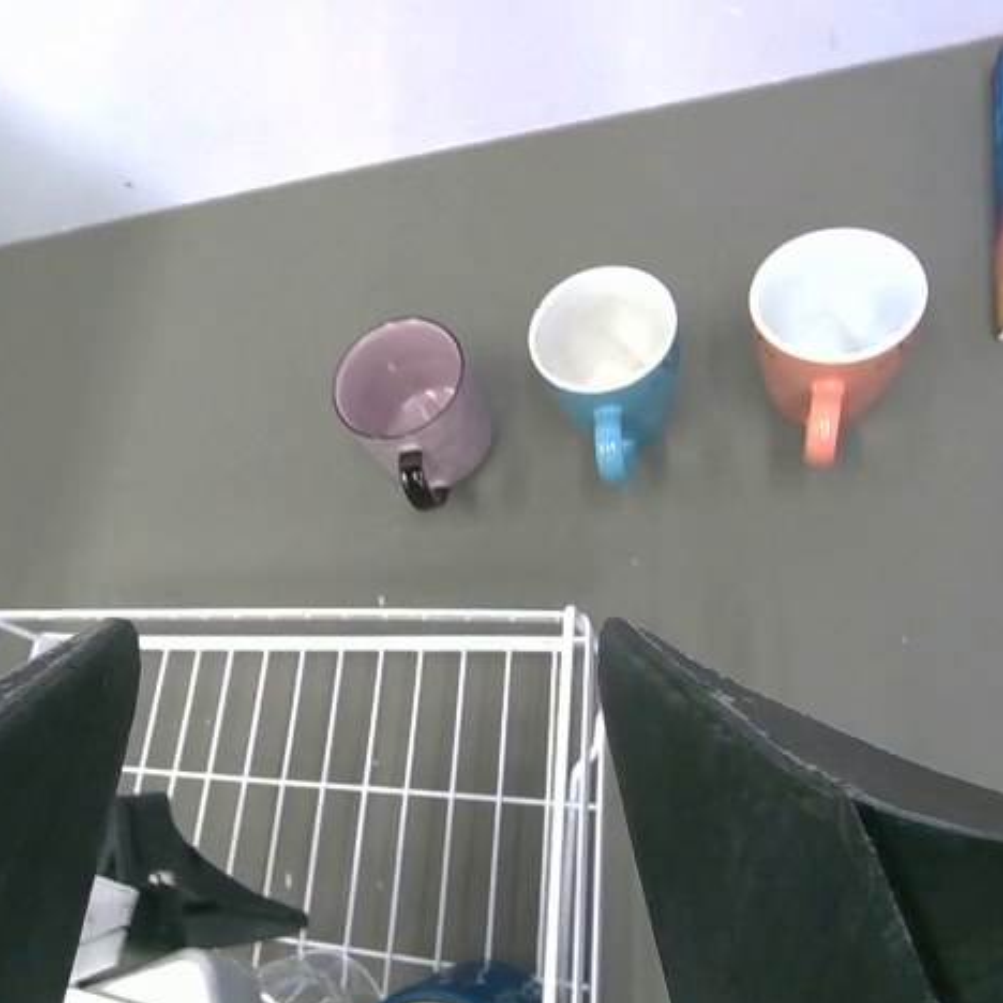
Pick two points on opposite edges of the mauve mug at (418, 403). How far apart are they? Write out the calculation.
Actual size ≈ 11.6 cm
Edges: (363, 336), (474, 470)
Size in pixels = √((474 − 363)² + (470 − 336)²) = 174 px
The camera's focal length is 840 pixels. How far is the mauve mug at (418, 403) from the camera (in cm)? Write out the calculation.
Distance from the camera = focal length × actual size ÷ size in pixels = 840 × 11.6 ÷ 174 = 56.0 cm
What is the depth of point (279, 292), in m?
0.723
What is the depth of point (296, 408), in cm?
66.6
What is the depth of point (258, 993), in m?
0.184
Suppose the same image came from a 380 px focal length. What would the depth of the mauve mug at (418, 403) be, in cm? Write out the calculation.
Distance from the camera = focal length × actual size ÷ size in pixels = 380 × 11.6 ÷ 174 = 25.3 cm
